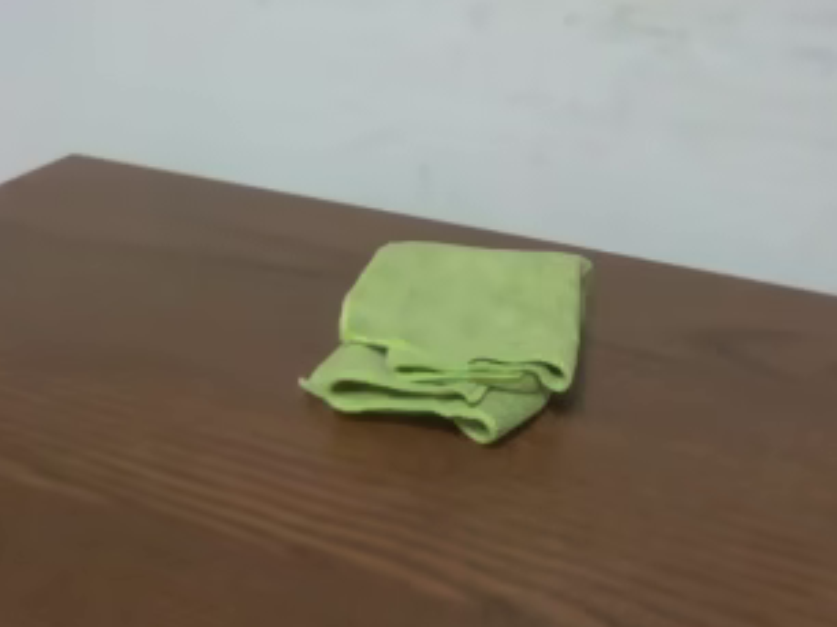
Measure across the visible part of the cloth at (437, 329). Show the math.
True span: about 12.4 cm
Edges: (343, 308), (578, 360)
Apparent span = sqrt((578 - 343)^2 + (360 - 308)^2) = 241 px
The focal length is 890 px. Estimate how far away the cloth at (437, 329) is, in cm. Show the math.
Distance from the camera = focal length * true span / apparent span = 890 * 12.4 / 241 = 45.8 cm
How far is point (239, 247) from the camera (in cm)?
59.1
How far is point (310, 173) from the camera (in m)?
0.715
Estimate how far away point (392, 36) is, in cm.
64.6
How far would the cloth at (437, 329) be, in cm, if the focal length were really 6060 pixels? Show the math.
Distance from the camera = focal length * true span / apparent span = 6060 * 12.4 / 241 = 311.8 cm
